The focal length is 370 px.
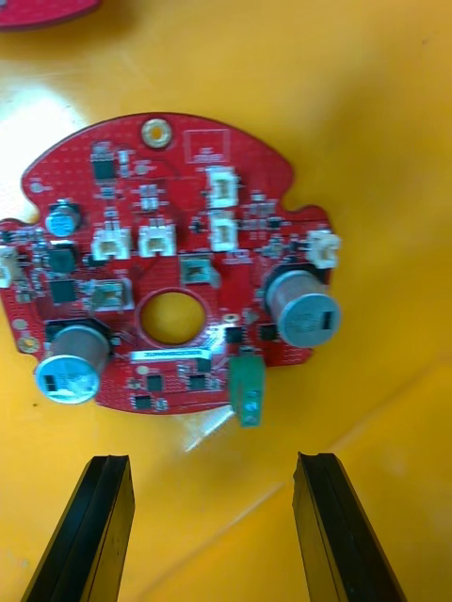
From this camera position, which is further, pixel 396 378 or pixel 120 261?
pixel 396 378

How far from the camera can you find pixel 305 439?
0.439ft

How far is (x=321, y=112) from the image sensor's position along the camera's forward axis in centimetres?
10.0

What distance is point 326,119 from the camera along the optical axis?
10.0cm

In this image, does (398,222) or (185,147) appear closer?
(185,147)

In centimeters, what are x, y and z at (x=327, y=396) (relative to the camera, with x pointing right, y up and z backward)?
(3.8, -3.7, -12.9)

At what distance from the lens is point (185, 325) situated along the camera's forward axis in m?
0.114

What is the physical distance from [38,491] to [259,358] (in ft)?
0.307

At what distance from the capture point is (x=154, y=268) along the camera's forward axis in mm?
98

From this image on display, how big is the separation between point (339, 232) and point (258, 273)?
0.030 meters

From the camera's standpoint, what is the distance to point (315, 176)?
0.344 ft

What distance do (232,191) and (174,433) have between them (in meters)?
0.086

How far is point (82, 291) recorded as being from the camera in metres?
0.099

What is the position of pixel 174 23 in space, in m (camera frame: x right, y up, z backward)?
(-0.010, 0.066, -0.090)

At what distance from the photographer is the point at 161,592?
0.489ft

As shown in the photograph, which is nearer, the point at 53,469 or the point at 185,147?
the point at 185,147

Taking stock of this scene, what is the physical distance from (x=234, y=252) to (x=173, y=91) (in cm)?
4.4

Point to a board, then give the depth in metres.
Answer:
(178, 187), 0.089 metres
